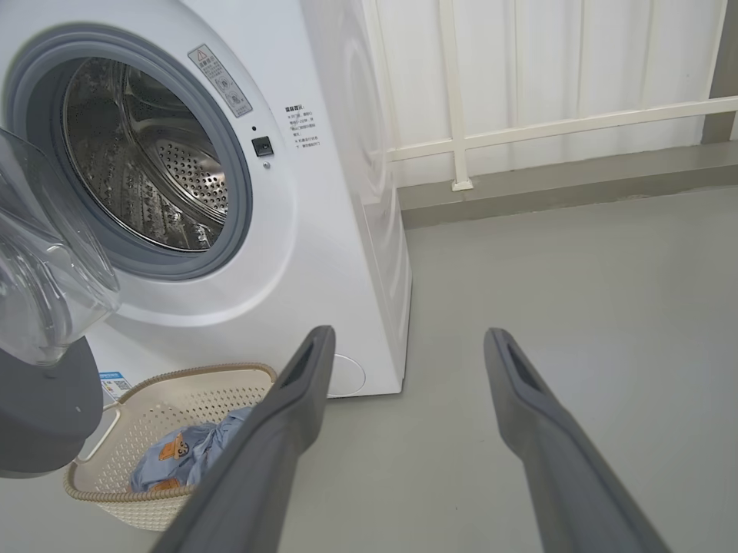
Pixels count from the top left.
Input: If I'm looking through this camera, how far away is the basket at pixel (167, 399) in centimeters? A rough figure will do. Number only.
Output: 68
Input: Estimate the distance from the camera to the spot at (693, 446). (Unit: centimeters) A rough figure will do. Number only.
Output: 46
Input: The spot at (208, 361) — depth in centimeters? A rough figure will do. Number only.
Output: 67
Input: What distance separates the spot at (706, 41) from the camera in centimeters? A rough figure will do. Number only.
Output: 93
Input: The spot at (530, 171) — depth in centimeters? A rough figure will do. Number only.
Output: 125
Input: the depth at the spot at (61, 57) in centimeters? A rough figure will do. Number only.
Output: 44
Input: Judge whether the spot at (324, 145) lies more than 98 cm away from the camera.
Output: no
Input: Depth estimate for the spot at (350, 74), please. (Unit: centimeters) A rough figure will do. Number only.
Output: 54
